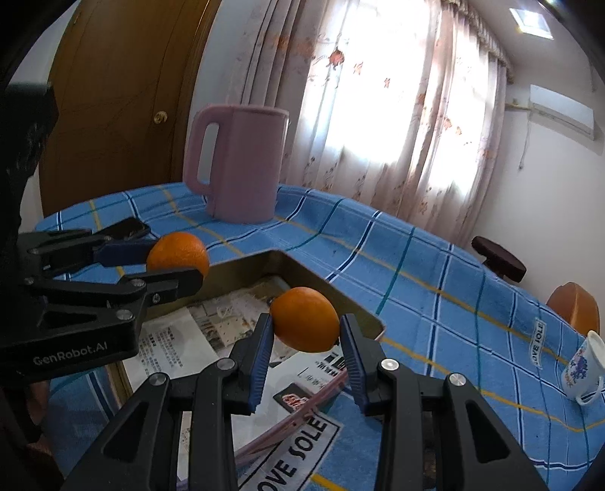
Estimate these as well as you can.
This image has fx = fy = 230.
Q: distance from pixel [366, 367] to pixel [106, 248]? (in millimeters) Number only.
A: 164
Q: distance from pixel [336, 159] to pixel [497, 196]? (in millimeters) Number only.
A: 1909
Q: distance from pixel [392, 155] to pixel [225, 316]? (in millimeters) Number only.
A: 1343
